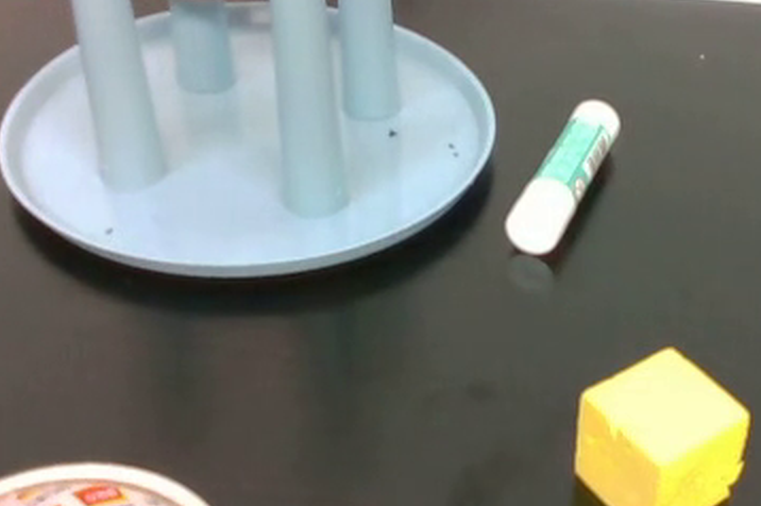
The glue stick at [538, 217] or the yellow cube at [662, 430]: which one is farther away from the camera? The glue stick
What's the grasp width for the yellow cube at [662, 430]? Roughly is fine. 52 mm
